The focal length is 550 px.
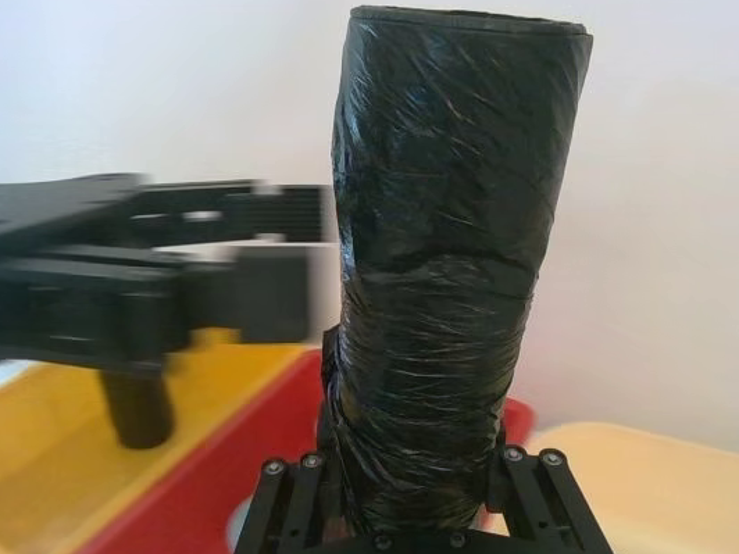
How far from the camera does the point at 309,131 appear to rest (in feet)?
1.496

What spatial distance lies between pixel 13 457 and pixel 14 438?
0.049 ft

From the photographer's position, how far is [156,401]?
420mm

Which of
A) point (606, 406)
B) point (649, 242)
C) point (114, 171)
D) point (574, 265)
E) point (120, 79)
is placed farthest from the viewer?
point (114, 171)

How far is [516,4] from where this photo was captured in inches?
13.85

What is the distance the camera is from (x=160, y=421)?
0.429 meters

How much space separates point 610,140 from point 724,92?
0.219 ft

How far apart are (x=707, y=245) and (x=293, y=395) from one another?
0.303 metres

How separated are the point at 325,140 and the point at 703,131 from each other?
0.887ft

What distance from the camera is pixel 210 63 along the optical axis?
477 mm

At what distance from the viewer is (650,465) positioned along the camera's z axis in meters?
0.328

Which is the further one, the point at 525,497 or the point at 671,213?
the point at 671,213

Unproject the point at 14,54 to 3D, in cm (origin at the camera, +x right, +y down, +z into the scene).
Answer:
(-37.4, -23.4, 58.9)

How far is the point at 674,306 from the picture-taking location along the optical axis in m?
0.372

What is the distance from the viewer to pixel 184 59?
0.488 metres

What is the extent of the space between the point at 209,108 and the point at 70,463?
0.314 meters

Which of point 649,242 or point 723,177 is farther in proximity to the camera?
point 649,242

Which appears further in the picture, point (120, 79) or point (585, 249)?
point (120, 79)

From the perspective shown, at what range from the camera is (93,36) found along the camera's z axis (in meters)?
0.528

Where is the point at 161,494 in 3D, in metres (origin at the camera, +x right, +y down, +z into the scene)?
(-0.116, 0.122, 0.304)

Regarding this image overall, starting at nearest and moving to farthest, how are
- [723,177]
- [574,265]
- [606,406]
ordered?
1. [723,177]
2. [574,265]
3. [606,406]

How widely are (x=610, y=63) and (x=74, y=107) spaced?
515 millimetres

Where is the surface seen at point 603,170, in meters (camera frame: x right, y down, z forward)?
(0.156, -0.071, 0.362)
